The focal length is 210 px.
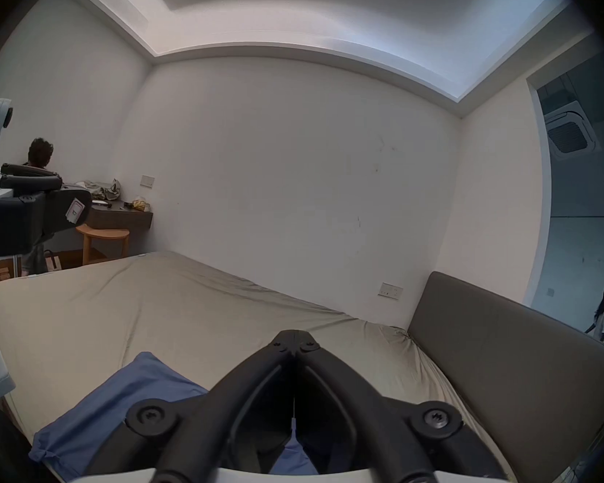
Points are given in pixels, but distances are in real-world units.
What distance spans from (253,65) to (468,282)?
7.575ft

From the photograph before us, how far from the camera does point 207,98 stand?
139.2cm

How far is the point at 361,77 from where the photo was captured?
1.302m

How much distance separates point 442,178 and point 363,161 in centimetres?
66.0

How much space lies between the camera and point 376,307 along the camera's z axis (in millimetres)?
1400

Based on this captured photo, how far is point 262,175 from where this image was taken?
1401 mm

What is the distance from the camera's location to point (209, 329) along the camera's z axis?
0.741 metres

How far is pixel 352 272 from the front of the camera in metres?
1.398

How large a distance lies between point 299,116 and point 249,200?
0.734 m

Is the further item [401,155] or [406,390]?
[401,155]

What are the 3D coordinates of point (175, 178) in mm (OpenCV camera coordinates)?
(-1043, -522, 1448)

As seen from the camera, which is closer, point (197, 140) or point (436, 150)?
point (436, 150)

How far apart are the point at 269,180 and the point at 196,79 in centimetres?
134.6

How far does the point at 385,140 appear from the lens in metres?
1.327

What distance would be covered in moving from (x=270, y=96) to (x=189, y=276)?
1.451 metres

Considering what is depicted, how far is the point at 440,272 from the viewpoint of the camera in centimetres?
125.8

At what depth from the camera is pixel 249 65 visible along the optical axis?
135.4 cm

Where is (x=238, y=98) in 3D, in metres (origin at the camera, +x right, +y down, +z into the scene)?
(-0.511, -1.174, 1.378)

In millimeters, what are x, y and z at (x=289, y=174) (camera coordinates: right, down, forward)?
(-86, -464, 1389)

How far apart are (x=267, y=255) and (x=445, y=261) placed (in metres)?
1.275
